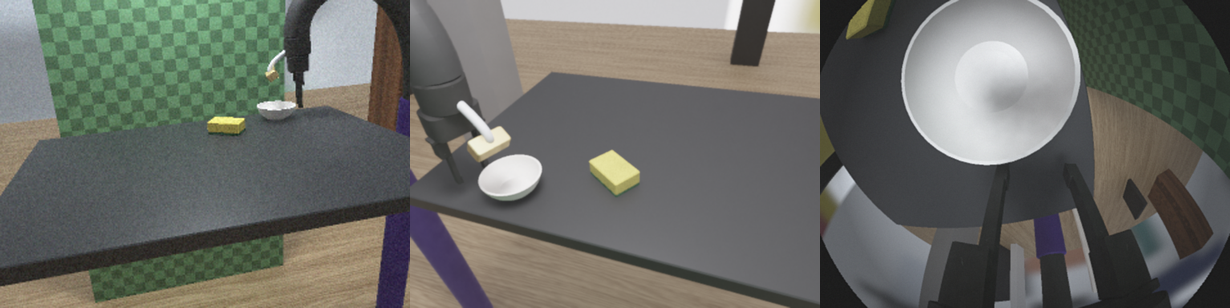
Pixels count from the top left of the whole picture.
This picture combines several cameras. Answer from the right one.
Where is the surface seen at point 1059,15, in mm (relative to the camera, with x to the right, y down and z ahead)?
(27, -106, 64)

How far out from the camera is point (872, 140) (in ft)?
0.37

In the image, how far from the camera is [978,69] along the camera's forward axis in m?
0.09

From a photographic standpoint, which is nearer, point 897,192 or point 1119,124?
point 897,192

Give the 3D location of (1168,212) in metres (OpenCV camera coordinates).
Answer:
(2.372, 0.958, 1.193)

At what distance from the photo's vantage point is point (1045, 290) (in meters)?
0.21

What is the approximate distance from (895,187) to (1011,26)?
295 millimetres

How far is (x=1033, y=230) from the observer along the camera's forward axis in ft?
6.86

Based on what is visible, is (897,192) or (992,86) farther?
(897,192)

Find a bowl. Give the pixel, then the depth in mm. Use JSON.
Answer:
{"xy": [990, 78], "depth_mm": 90}

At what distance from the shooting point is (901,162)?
0.14 metres

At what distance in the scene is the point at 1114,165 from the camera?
4.349 feet

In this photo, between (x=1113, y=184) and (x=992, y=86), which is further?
(x=1113, y=184)

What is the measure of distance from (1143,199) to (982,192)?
6.149 ft

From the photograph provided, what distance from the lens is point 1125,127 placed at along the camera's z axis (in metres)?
1.06

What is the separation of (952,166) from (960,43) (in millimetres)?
124

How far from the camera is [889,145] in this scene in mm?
120

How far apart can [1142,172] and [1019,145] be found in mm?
2185
